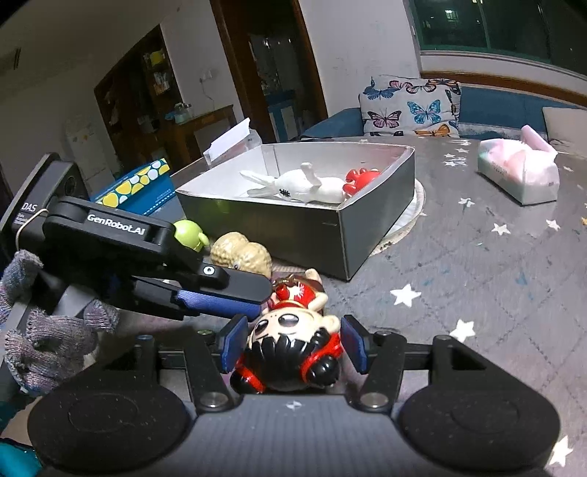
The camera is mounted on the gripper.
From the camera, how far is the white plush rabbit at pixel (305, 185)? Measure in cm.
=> 34.7
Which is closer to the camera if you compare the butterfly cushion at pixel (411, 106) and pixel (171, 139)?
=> butterfly cushion at pixel (411, 106)
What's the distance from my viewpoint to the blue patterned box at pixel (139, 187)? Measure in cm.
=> 49.9
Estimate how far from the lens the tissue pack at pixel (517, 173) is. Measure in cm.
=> 24.9
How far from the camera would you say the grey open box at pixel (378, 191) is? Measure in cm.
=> 23.5
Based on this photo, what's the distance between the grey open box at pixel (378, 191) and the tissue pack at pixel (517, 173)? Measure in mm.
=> 215
